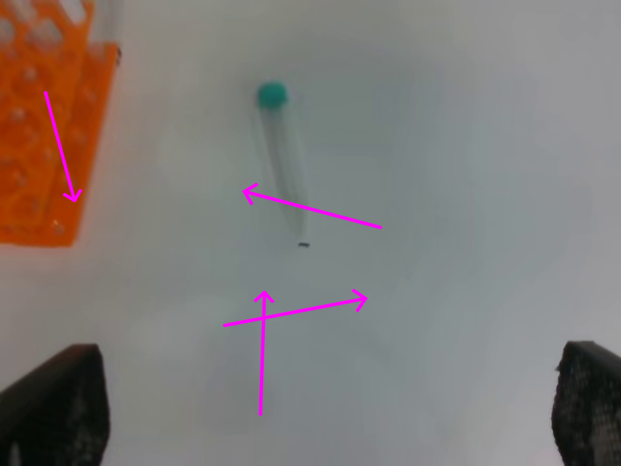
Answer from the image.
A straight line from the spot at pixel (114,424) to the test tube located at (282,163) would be 203 millimeters long.
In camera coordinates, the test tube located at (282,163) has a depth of 421 millimeters.
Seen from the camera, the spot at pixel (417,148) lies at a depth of 421 millimeters.
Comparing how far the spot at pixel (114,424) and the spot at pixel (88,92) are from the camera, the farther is the spot at pixel (88,92).
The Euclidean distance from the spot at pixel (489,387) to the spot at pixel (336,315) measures 104 millimeters.
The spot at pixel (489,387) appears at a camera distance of 367 millimeters.
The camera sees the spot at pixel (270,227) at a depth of 405 millimeters.
